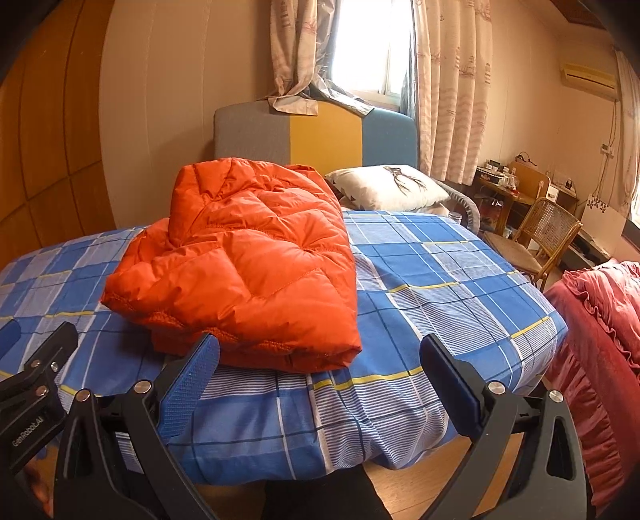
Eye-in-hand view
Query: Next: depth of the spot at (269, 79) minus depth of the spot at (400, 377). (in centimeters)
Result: 84.1cm
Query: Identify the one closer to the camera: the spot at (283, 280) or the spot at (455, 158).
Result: The spot at (283, 280)
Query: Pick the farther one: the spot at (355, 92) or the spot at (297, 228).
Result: The spot at (355, 92)
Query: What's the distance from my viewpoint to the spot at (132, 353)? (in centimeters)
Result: 23.8cm
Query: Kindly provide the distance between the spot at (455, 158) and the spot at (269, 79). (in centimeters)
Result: 130.5cm
